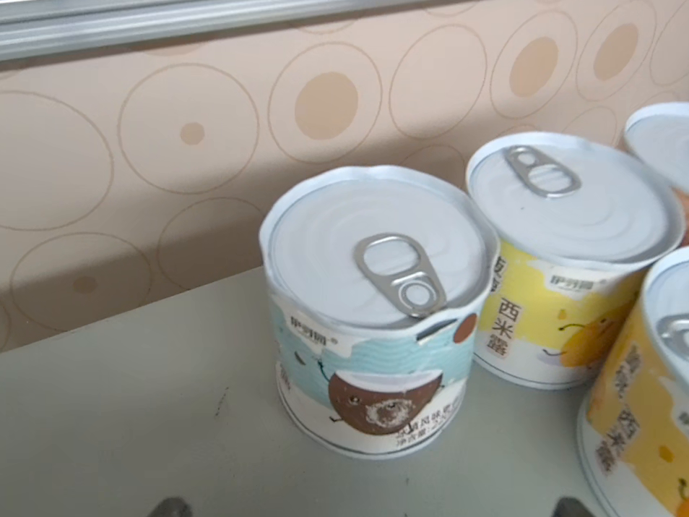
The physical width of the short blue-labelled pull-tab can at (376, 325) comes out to 2.4 in.
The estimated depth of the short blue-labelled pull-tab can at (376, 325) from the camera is 5.1 in.
